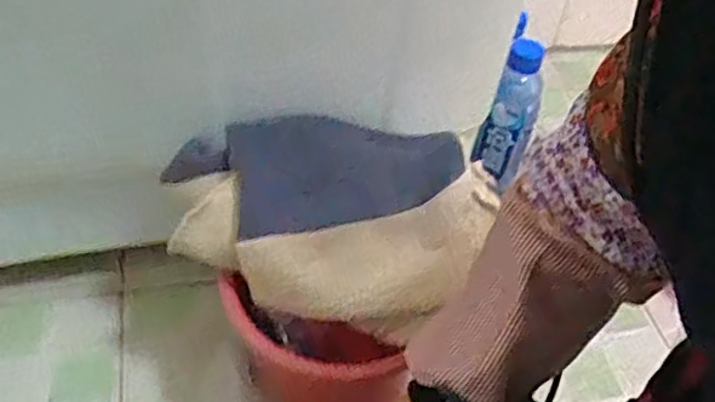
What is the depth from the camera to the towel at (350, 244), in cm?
59.0
